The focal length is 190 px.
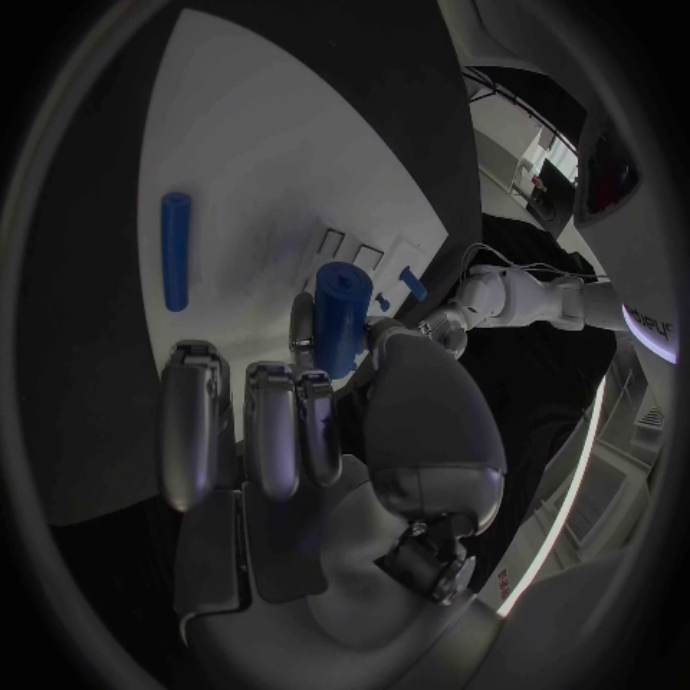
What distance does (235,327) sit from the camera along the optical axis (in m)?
0.138

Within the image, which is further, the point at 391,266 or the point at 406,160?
the point at 391,266

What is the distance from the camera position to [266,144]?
0.221 feet

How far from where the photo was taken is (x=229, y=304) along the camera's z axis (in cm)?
12.1

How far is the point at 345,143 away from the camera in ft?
0.293

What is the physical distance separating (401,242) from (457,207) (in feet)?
0.506

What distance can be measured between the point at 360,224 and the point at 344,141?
2.59 inches

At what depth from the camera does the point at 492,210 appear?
3.459 feet

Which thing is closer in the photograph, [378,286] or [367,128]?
[367,128]

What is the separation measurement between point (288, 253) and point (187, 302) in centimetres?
6.9

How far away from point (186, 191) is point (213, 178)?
13mm

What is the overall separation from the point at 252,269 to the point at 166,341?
0.073 meters

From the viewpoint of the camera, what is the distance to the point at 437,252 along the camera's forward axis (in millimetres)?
324

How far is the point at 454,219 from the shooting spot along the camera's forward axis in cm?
27.8

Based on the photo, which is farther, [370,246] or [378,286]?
[378,286]

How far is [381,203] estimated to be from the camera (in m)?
0.148

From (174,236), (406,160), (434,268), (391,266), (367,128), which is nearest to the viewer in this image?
(174,236)

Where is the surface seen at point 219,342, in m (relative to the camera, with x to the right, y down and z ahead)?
(-0.095, -0.002, 0.136)

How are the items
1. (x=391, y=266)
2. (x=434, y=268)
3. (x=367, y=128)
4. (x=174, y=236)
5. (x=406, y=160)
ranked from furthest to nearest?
(x=434, y=268), (x=391, y=266), (x=406, y=160), (x=367, y=128), (x=174, y=236)

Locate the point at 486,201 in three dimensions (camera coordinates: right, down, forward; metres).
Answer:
(1.117, -0.875, 1.069)

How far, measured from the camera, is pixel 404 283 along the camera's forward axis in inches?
12.26

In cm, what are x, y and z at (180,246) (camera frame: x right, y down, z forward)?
(-7.3, -3.6, 6.7)

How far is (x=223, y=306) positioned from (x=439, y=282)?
510 millimetres
